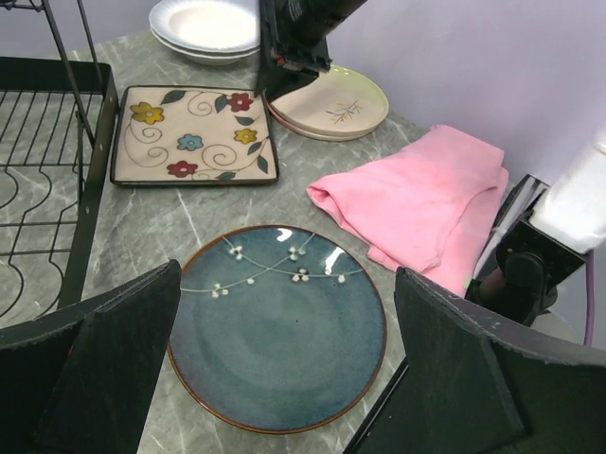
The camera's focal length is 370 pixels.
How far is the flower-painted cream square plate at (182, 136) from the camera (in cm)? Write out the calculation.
Real size ≈ 21.0 cm
Edges: (116, 135), (271, 135)
Size in pixels = 271 - 116 = 155 px
Depth = focal length · real size / size in pixels = 370 · 21.0 / 155 = 50.1 cm
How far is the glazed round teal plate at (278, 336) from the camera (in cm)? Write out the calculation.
Real size ≈ 21.0 cm
Edges: (260, 432), (299, 229)
Size in pixels = √((299 - 260)² + (432 - 229)²) = 207 px
Depth = focal length · real size / size in pixels = 370 · 21.0 / 207 = 37.5 cm
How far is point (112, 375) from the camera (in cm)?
9.5
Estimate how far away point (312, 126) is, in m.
0.580
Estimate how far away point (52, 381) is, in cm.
7.3
